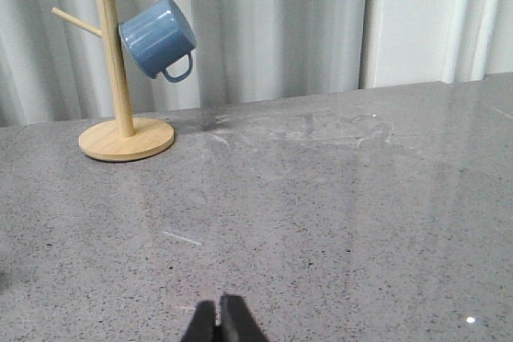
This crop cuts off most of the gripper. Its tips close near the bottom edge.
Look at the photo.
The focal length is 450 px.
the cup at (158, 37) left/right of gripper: Left
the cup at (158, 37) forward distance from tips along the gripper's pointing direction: 0.439 meters
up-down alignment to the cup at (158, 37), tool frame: 0.075 meters up
